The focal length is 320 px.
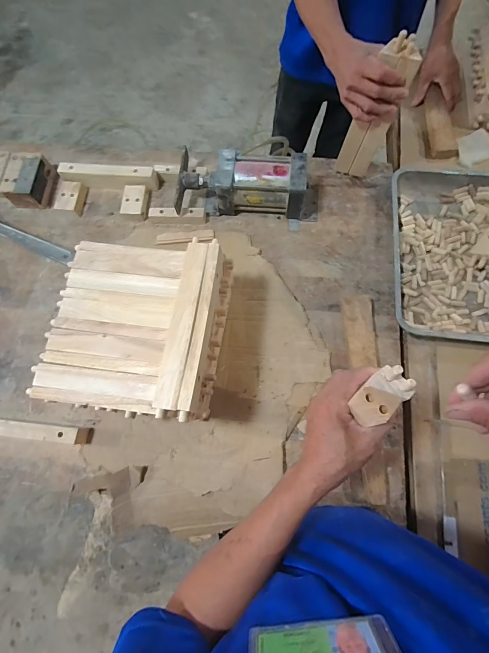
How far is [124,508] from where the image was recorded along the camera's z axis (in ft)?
1.847

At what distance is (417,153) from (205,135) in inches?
48.08

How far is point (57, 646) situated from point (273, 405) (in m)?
1.421

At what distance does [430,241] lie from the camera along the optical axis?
0.694 meters

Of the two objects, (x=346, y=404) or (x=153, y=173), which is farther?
(x=153, y=173)

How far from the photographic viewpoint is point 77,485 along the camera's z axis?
0.524 meters

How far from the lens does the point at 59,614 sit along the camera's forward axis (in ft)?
3.951

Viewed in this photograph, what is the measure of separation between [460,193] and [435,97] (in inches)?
10.84

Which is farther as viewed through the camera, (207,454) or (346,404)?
(207,454)

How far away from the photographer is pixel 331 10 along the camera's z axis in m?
0.563

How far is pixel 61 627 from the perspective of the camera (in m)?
1.206

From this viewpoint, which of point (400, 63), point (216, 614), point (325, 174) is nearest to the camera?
point (216, 614)

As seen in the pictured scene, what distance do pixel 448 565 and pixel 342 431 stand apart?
0.545 feet

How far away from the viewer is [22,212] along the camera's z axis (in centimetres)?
76.0

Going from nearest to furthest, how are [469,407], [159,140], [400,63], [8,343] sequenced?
[469,407]
[400,63]
[8,343]
[159,140]

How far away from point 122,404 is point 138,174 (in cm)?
53.0

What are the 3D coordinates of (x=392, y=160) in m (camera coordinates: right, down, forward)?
(0.379, -0.424, 0.820)

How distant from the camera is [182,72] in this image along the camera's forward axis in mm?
1977

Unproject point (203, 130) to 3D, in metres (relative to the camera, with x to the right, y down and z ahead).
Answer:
(-0.211, -1.010, 1.653)

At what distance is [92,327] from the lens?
0.498 metres

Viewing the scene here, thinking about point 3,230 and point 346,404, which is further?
point 3,230

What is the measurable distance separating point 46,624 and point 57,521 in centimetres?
34.7

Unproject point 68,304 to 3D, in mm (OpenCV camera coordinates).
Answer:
(-279, -35, 509)
